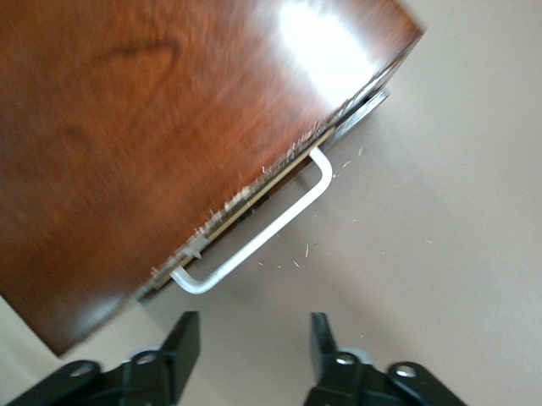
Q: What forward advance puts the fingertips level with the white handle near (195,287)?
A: About 11.9 cm.
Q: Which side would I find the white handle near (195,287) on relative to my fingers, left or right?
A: My answer: left.
